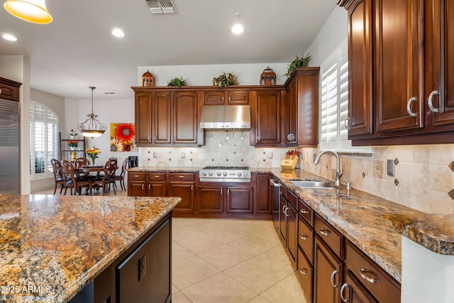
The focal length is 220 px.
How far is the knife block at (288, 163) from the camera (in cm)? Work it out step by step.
Opposite edges: (280, 162), (297, 162)
True span: about 29.8 cm
Span in the image = 297 - 280 = 17 px
Depth = focal length * true span / span in the image = 220 * 29.8 / 17 = 385.6 cm
